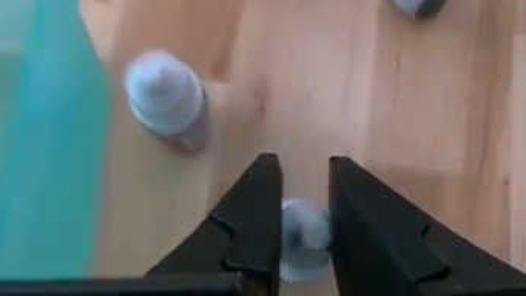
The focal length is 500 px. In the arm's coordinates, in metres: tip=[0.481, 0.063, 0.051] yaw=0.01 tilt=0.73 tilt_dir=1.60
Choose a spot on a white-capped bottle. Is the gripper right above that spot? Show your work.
White-capped bottle: at (165, 91)
Spot straight below the gripper: (308, 212)
Offset right in the picture ≈ -0.033 m
Offset up in the picture ≈ 0.018 m
Picture right, in the arm's axes = (cos(yaw), sin(yaw)) = (cos(0.01), sin(0.01)) = (1.000, 0.010)
Picture up, in the arm's axes = (-sin(yaw), cos(yaw)) = (-0.010, 1.000)
Move = offset right × picture right + offset up × picture up = -0.033 × (1.000, 0.010) + 0.018 × (-0.010, 1.000) = (-0.033, 0.018) m
Target = tip + move = (0.481, 0.063) + (-0.033, 0.018) = (0.448, 0.081) m
Length of the move = √((-0.033)² + 0.018²) = 0.038 m
Lined up (within 0.02 m)? 0.038 ≥ 0.02, so no
